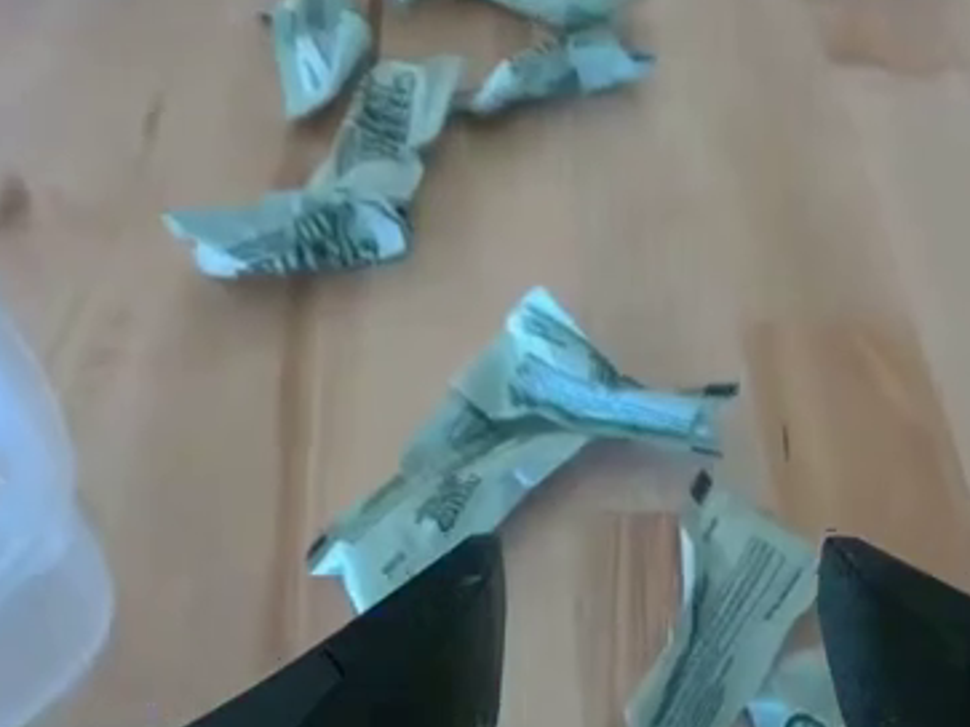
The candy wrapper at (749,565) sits 67 millimetres from the gripper's fingertips.
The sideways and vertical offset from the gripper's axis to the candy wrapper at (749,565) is 22 millimetres to the right and 30 millimetres down.
